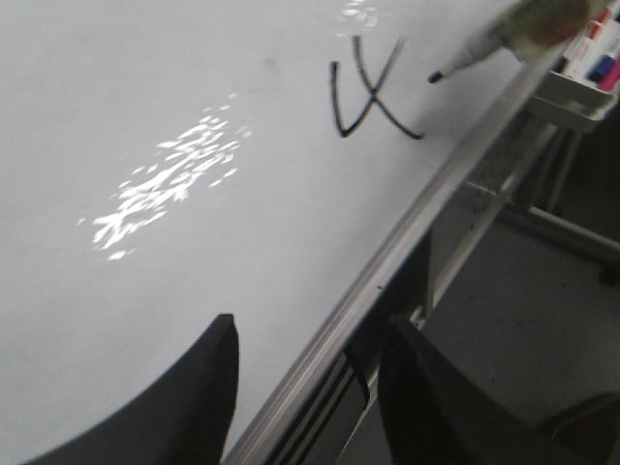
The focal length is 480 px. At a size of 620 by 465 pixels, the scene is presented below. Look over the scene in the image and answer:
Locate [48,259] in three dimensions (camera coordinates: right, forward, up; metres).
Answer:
(-0.110, 0.203, -0.019)

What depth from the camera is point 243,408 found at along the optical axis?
0.252 metres

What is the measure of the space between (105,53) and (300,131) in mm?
103

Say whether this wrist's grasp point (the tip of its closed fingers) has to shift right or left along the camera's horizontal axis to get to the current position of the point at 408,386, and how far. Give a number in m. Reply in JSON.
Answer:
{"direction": "right", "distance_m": 0.019}

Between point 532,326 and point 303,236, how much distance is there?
983 mm

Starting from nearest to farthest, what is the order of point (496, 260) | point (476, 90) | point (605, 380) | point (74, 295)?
point (74, 295) < point (476, 90) < point (605, 380) < point (496, 260)

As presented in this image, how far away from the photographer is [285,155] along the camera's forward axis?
0.260m

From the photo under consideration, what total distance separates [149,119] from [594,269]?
1.184m

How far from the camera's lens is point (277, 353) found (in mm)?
261

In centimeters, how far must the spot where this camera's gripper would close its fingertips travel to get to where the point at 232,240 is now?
13.6

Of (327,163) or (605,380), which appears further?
(605,380)

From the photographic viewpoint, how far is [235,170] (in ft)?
0.806

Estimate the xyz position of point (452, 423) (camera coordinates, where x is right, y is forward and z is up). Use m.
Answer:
(0.021, 0.071, -0.031)

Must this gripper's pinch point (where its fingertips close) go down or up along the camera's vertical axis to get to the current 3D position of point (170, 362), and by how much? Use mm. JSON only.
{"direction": "down", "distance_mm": 39}

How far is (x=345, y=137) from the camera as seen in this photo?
28.0 centimetres

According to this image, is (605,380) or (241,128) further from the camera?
(605,380)

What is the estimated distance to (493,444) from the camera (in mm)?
66

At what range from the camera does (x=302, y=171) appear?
26.6 cm

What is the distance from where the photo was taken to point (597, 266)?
113.3 centimetres

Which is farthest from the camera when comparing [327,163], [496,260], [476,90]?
[496,260]

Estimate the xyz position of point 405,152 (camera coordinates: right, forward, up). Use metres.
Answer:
(0.060, 0.303, 0.038)

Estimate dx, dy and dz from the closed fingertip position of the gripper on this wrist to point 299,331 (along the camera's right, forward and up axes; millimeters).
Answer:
(-6, 151, -33)

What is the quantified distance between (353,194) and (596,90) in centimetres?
38.3

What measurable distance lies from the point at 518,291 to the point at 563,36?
1012mm

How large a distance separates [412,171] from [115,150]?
0.177m

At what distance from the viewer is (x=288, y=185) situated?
0.262 m

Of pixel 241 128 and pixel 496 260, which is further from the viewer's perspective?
pixel 496 260
